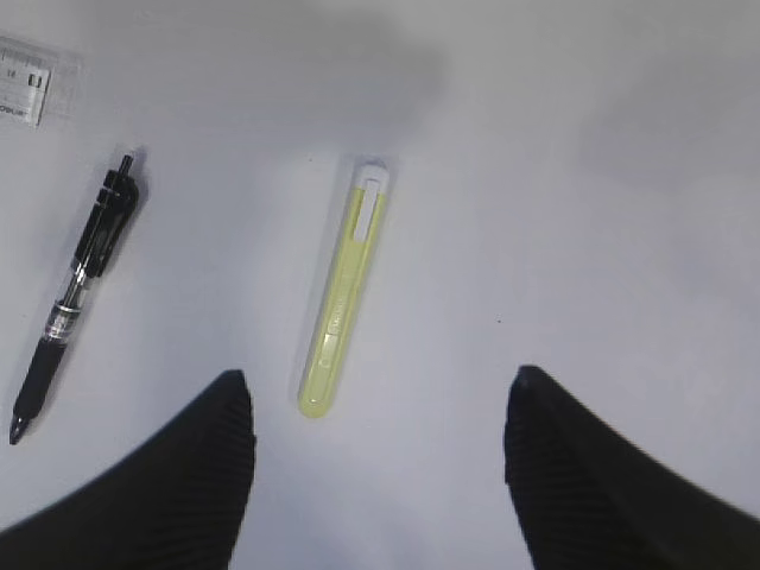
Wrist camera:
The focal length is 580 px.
Distance from the fingertips to the pen at <116, 196>: nineteen centimetres.
The ruler has a depth from the camera of twenty-five centimetres.
To face the ruler head-on, the hand should translate fifteen centimetres to the left and four centimetres up.
